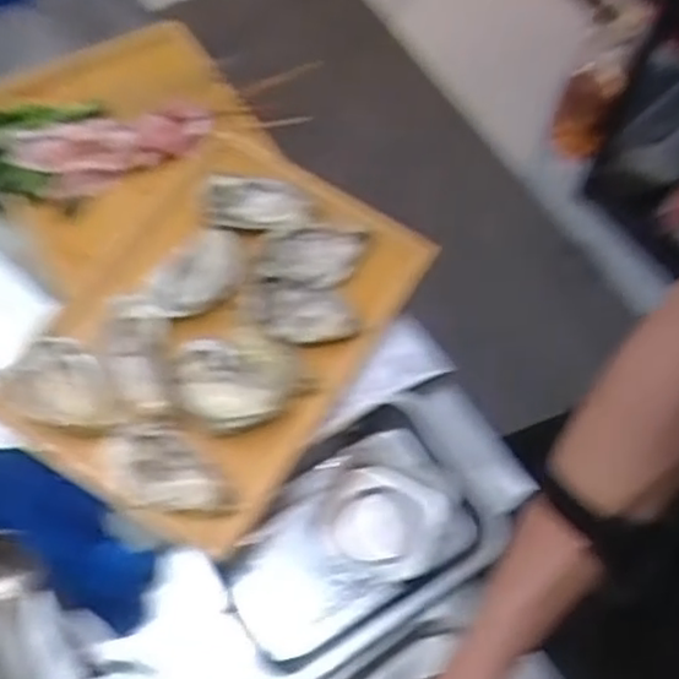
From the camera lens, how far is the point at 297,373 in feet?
2.46

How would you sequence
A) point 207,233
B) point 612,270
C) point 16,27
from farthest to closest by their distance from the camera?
point 612,270 > point 16,27 > point 207,233

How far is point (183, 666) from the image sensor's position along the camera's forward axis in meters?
0.70

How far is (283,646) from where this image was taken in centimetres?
79.9

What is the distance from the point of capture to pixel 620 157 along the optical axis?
1774 mm

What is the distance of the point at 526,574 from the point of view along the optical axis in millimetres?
486

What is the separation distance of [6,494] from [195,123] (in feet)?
1.41

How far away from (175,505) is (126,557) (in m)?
0.07

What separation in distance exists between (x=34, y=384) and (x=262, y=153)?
33.5cm

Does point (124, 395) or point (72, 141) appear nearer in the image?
point (124, 395)

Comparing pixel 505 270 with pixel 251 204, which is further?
pixel 505 270

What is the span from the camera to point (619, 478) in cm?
45.2

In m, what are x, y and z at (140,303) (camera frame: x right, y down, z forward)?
(-0.179, -0.032, 0.765)

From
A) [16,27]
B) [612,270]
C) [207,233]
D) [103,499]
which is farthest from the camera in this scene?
[612,270]

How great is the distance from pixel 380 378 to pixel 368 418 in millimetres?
41

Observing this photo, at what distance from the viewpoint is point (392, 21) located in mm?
2166

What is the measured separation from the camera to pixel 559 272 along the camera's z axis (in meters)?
1.70

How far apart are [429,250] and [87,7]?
0.58 meters

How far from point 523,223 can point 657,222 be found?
0.994 ft

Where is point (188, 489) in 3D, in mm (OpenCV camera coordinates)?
(-126, 126, 698)

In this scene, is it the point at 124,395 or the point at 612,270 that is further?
the point at 612,270

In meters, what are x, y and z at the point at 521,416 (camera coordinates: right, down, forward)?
(0.389, 0.164, 1.749)

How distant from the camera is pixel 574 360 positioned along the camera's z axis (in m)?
1.74
